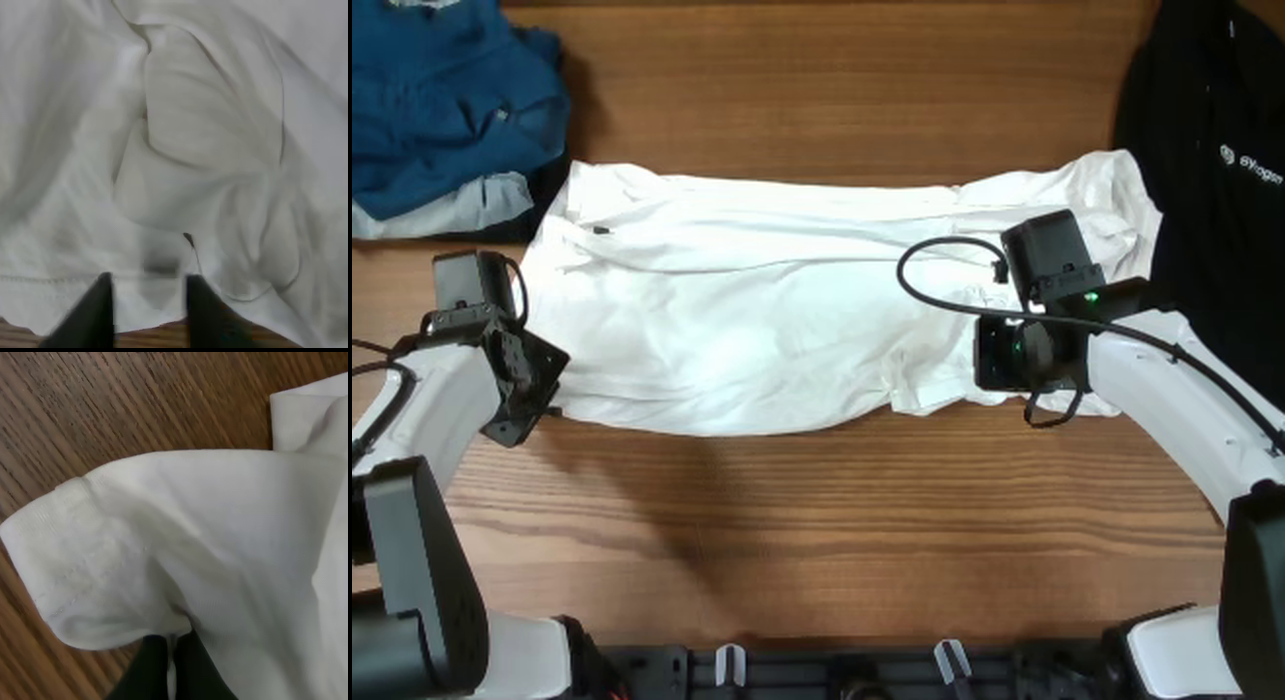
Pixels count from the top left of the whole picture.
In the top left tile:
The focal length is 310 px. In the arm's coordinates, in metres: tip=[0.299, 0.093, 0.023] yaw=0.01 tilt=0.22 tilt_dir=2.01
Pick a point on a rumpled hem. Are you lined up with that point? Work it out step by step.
Rumpled hem: pixel (43, 289)
Where the gripper would land: (163, 244)
Error right in the picture ≈ -0.052 m
Error up in the picture ≈ -0.024 m
Picture right, in the arm's axes = (cos(yaw), sin(yaw)) = (cos(0.01), sin(0.01)) = (1.000, 0.010)
Picture up, in the arm's axes = (-sin(yaw), cos(yaw)) = (-0.010, 1.000)
Move = error right * picture right + error up * picture up = -0.052 * (1.000, 0.010) + (-0.024) * (-0.010, 1.000) = (-0.052, -0.025) m
New position = tip + move = (0.299, 0.093) + (-0.052, -0.025) = (0.247, 0.068) m
Length of the move = sqrt((-0.052)^2 + (-0.025)^2) = 0.058 m
Lined up (within 0.02 m)? 0.058 >= 0.02, so no
